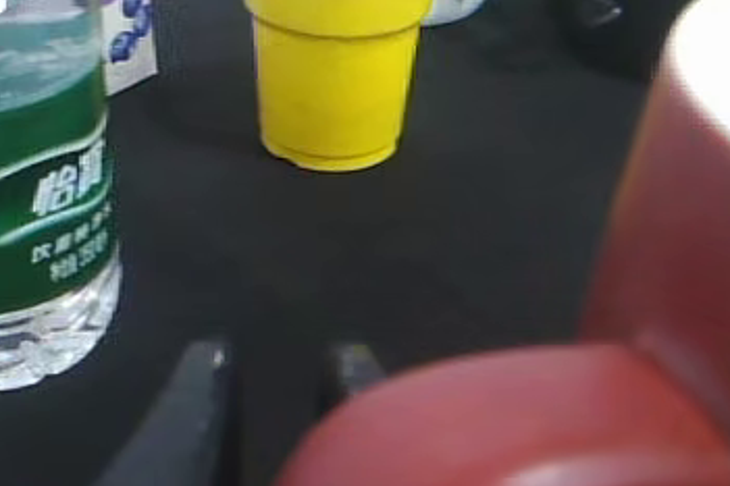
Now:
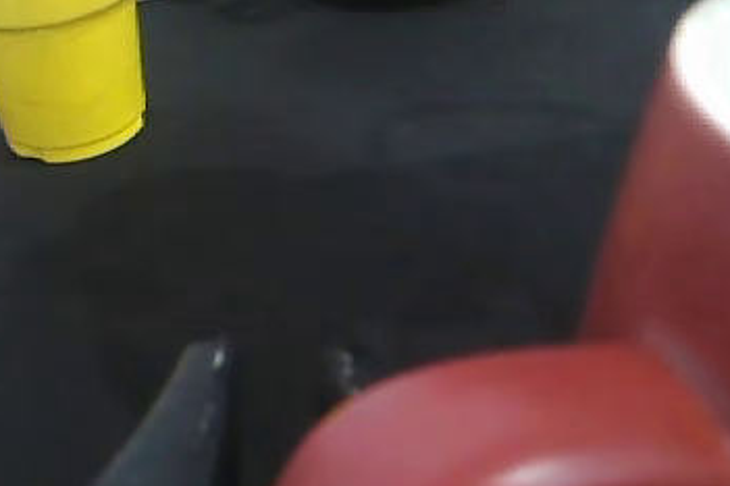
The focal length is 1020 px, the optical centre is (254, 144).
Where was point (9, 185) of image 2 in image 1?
[261, 181]
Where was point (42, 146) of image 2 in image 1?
[296, 150]
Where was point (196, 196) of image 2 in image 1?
[446, 234]
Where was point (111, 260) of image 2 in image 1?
[358, 278]
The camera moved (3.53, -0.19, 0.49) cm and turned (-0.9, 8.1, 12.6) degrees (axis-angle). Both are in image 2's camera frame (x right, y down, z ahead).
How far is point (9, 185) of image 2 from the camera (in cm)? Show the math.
In image 1: (261, 181)
Lens distortion: small
Without the rotation = (261, 181) rotated by (0.9, -8.1, -12.6) degrees = (123, 179)
Disparity in x = 123 − 9 = 114 px
Pixels from centre = 123 − 254 = -131 px
Depth = (focal length × move right − pixels from centre × move ahead) ÷ disparity = (1020 × 3.53 − (-131) × 0.49) ÷ 114 = (3600.6 − (-64.19)) ÷ 114 = 3664.79 ÷ 114 = 32.1 cm
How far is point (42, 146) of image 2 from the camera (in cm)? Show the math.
In image 1: (296, 150)
Lens distortion: small
Without the rotation = (296, 150) rotated by (0.9, -8.1, -12.6) degrees = (151, 141)
Disparity in x = 151 − 42 = 109 px
Pixels from centre = 151 − 254 = -103 px
Depth = (focal length × move right − pixels from centre × move ahead) ÷ disparity = (1020 × 3.53 − (-103) × 0.49) ÷ 109 = (3600.6 − (-50.47)) ÷ 109 = 3651.07 ÷ 109 = 33.5 cm
